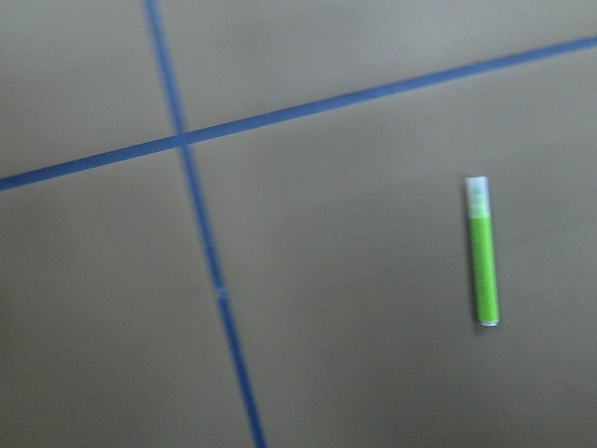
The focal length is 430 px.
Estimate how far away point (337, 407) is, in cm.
34.6
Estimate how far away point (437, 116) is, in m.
0.32
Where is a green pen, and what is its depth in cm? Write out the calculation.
Position in the image: (478, 186)
Endpoints: (476, 177), (488, 325)
Apparent span = √((488 − 476)² + (325 − 177)²) = 148 px
Actual span ≈ 11.9 cm
Distance = focal length × actual span ÷ apparent span = 430 × 11.9 ÷ 148 = 34.6 cm
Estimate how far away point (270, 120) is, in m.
0.31
